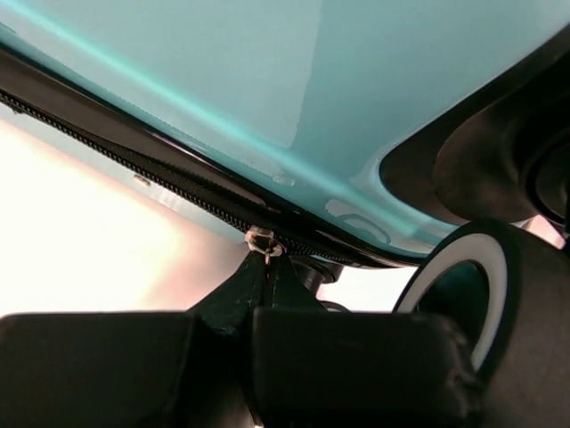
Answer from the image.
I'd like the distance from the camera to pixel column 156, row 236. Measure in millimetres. 227
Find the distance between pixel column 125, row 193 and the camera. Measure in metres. 0.227
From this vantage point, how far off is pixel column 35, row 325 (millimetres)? 33
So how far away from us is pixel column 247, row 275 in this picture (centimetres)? 10.8
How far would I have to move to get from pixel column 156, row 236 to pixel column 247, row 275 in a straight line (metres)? 0.139
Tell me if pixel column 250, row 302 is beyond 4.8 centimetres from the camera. yes
